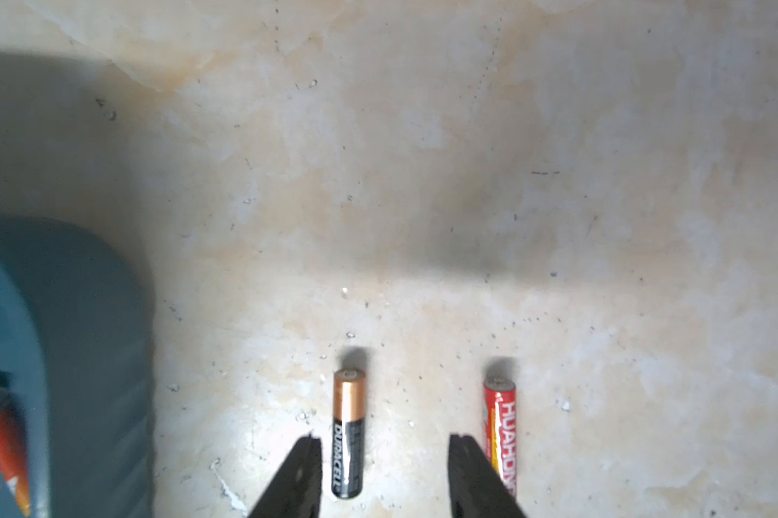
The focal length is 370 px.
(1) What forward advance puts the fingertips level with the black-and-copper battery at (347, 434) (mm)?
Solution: 42 mm
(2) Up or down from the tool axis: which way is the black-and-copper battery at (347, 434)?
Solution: down
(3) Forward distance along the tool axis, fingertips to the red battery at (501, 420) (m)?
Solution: 0.045 m
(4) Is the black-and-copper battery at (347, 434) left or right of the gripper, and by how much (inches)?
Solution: left 0.5 in
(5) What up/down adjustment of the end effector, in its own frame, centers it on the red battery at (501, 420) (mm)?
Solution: down 38 mm
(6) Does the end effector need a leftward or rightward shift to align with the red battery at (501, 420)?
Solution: right
